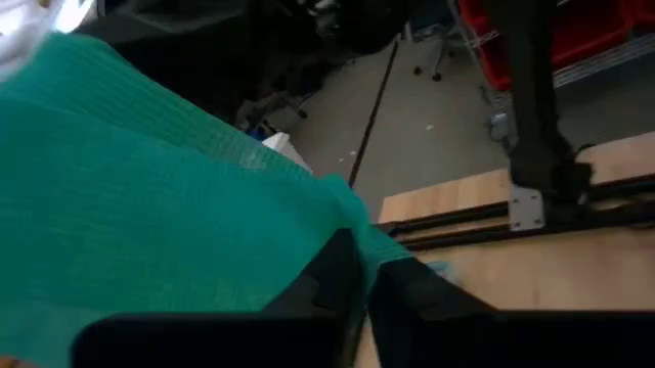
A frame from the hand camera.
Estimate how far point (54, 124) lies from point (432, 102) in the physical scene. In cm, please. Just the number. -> 281.5
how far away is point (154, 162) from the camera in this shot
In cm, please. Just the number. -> 11.5
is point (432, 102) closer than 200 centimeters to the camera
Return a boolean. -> False
